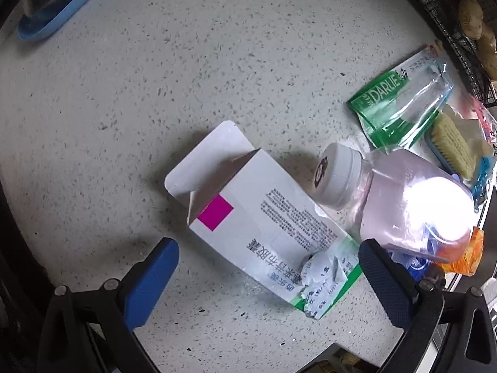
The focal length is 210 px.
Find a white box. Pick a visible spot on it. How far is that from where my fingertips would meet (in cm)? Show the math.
Where the fingertips would meet: pixel (266, 232), depth ≈ 13.1 cm
White box: pixel (257, 215), depth ≈ 10.8 cm
Ahead = object depth - fingertip depth = 10.8 - 13.1 = -2.3 cm
Right of the fingertips ≈ -0.5 cm
Down from the fingertips ≈ -1.5 cm
Straight-line distance = sqrt(ahead^2 + right^2 + down^2) = sqrt((-2.3)^2 + (-0.5)^2 + (-1.5)^2) = 2.8 cm
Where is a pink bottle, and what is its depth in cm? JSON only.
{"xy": [403, 201], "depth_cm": 11.0}
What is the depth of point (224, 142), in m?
0.118
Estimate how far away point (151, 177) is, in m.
0.117
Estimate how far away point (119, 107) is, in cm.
11.0
